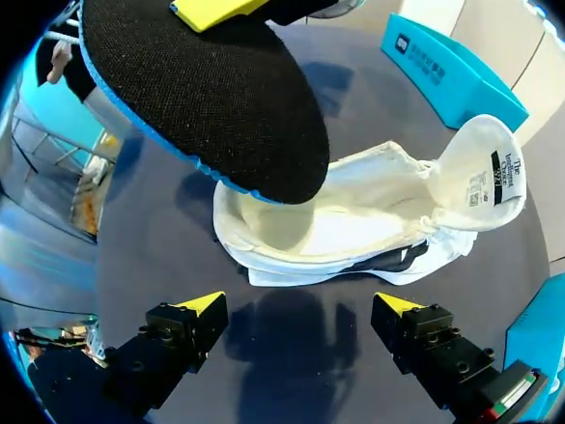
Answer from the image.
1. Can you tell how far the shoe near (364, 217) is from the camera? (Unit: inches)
It's about 6.8 in away.
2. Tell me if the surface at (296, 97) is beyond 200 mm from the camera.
No
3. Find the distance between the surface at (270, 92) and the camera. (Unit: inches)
Around 3.1 in.
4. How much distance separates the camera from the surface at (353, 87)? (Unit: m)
0.318 m or so.
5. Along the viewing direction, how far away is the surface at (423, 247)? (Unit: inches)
5.7 in, roughly.
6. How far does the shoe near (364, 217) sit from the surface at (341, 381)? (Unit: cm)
I'd say 17.4 cm.
